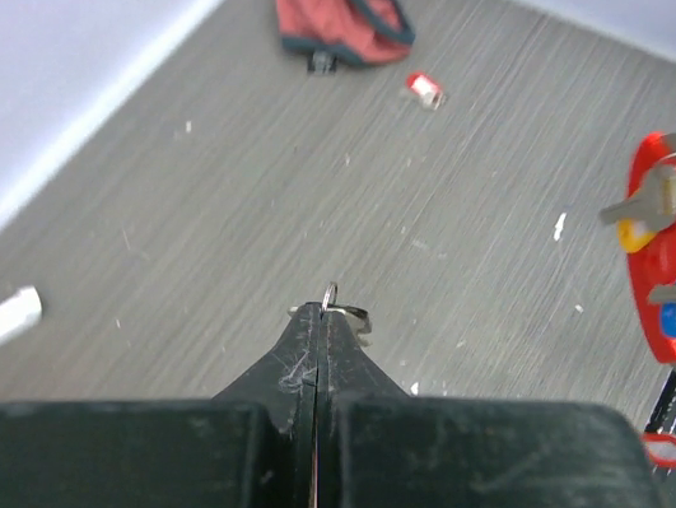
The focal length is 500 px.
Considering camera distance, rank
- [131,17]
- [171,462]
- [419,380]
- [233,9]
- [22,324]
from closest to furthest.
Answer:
1. [171,462]
2. [419,380]
3. [22,324]
4. [131,17]
5. [233,9]

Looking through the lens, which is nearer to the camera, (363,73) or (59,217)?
(59,217)

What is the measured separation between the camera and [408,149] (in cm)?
59.0

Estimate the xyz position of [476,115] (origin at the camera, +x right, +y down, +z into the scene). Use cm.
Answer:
(16.6, -16.6, 60.3)

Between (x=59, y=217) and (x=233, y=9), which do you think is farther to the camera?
(x=233, y=9)

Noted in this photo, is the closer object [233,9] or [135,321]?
[135,321]

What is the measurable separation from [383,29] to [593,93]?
265 mm

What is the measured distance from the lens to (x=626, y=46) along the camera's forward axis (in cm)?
63.1

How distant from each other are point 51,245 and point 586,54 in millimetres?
690

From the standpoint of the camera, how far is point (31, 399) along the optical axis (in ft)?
1.647

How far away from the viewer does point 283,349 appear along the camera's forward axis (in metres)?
0.106

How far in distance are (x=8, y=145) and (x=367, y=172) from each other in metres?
0.423

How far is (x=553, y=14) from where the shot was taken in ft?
2.146

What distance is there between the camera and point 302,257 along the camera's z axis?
544mm

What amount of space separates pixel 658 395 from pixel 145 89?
68.1cm

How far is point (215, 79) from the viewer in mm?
654

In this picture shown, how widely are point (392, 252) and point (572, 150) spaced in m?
0.241

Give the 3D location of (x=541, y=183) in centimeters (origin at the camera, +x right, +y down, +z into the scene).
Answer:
(22.6, -7.8, 56.0)

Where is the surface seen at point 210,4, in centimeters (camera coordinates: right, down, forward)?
(-18.2, -35.7, 70.8)

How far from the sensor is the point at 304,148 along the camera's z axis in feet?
1.972

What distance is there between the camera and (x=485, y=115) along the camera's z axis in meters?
0.602

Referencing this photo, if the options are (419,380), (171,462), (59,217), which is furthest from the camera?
(59,217)

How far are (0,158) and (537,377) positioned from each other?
637 millimetres
